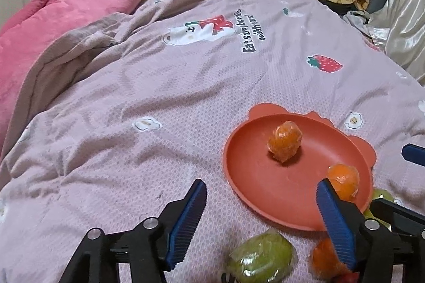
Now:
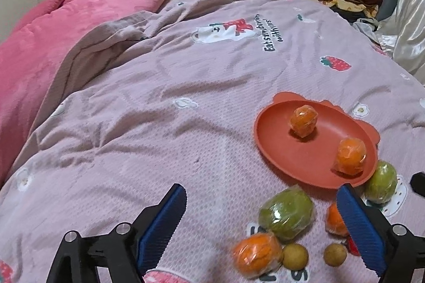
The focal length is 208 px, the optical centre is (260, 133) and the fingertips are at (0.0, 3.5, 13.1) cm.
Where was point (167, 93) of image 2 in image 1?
[128, 112]
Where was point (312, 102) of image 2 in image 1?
[295, 115]
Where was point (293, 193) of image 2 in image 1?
[268, 240]
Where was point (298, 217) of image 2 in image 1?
[274, 269]
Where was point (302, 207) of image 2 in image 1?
[279, 256]
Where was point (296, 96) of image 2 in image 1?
[276, 109]
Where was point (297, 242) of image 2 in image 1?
out of view
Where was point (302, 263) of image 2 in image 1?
out of view
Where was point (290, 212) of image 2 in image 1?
[264, 265]
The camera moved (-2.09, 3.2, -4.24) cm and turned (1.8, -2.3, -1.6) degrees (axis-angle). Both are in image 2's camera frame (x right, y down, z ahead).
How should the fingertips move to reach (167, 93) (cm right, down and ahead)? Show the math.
Same point in image 1: (128, 112)
Lens distortion: too large to triangulate
Depth by eye ≈ 25.5 cm
Right of the camera ≈ -12.5 cm
Down from the camera ≈ -5.4 cm
Offset = (right, down, depth) - fingertips = (-12.5, -5.4, 25.5) - (0.0, 3.5, 13.1) = (-12.5, -8.9, 12.4) cm
Would closing now pinch that exact spot? no
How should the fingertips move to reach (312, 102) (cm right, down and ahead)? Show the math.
Same point in image 1: (295, 115)
Lens distortion: small
Without the rotation = (295, 115) rotated by (-1.8, 2.3, 1.6) degrees = (304, 123)
Disparity in y = 123 - 102 = 21 px
Pixels from centre = 123 - 133 = -10 px
Depth = (focal length * move down - pixels from centre * move ahead) / disparity = (208 * 3.2 - (-10) * (-4.24)) / 21 = (665.6 - 42.4) / 21 = 623.2 / 21 = 29.7 cm
Right of the camera ≈ 7.6 cm
Down from the camera ≈ -4.6 cm
Offset = (right, down, depth) - fingertips = (7.6, -4.6, 29.7) - (0.0, 3.5, 13.1) = (7.6, -8.1, 16.6) cm
Would closing now pinch that exact spot? no
